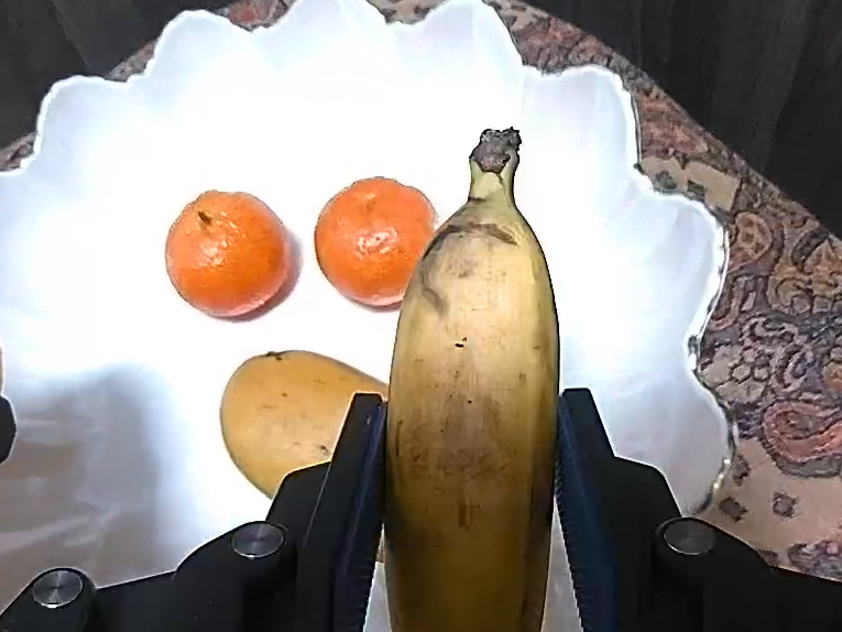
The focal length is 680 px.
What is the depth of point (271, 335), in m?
0.243
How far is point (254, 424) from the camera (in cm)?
18.4
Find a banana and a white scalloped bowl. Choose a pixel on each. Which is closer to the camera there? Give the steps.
Banana: at (473, 350), depth ~ 10.9 cm
White scalloped bowl: at (119, 475), depth ~ 21.3 cm
Comparison: 10.9 < 21.3
Closer to the camera: banana
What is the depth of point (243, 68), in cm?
26.7
